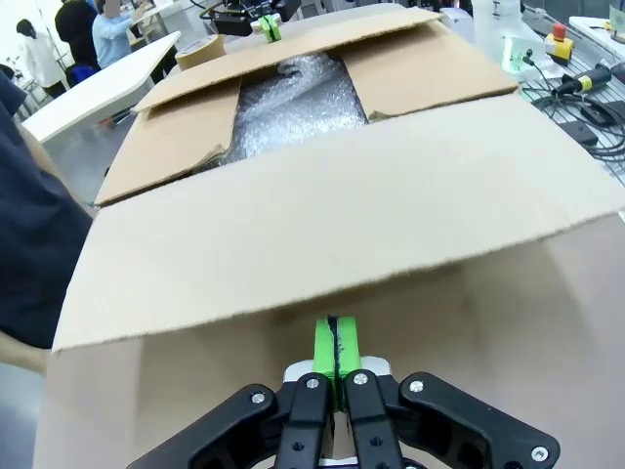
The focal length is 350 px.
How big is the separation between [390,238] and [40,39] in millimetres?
5080

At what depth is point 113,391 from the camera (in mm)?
256

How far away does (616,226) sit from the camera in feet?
0.77

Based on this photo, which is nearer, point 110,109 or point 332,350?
point 332,350

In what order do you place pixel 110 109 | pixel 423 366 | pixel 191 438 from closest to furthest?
pixel 191 438 → pixel 423 366 → pixel 110 109

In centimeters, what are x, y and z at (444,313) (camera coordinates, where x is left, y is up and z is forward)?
(-9.6, -5.3, 23.8)

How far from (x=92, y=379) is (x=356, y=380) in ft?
0.93

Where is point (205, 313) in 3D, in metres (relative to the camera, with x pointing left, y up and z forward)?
(0.047, -0.033, 0.149)

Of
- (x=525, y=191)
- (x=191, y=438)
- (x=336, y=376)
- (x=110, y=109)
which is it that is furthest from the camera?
(x=110, y=109)

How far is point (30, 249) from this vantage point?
42.5 centimetres

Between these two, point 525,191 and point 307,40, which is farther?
point 307,40

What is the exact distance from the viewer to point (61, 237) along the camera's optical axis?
19.36 inches

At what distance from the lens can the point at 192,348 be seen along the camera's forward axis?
0.27 metres

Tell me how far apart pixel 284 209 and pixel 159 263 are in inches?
2.97

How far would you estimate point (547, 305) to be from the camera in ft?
0.71

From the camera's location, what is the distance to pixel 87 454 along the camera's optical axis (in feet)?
0.72

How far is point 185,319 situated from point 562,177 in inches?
7.88

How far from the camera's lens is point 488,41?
624mm

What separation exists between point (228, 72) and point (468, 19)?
6.174 ft

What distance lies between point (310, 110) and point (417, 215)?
0.18 metres

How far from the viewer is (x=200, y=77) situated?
13.47 inches

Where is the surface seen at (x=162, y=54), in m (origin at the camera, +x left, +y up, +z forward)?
(0.515, 0.640, 1.035)

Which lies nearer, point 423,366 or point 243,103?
point 423,366
